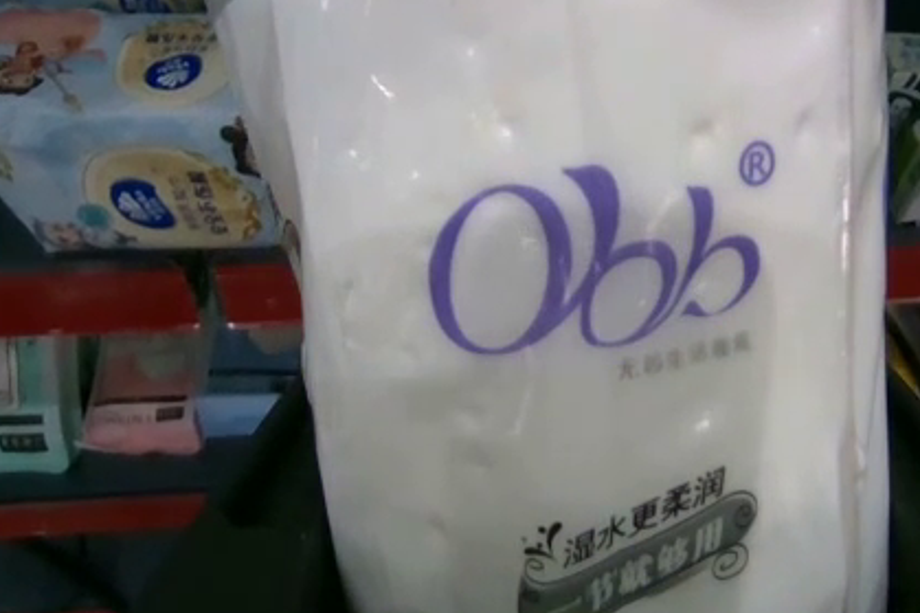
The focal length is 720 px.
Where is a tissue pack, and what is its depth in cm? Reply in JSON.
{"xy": [77, 99], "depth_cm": 30.3}
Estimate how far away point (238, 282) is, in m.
0.388
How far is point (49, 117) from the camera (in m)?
0.300
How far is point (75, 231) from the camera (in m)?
0.357
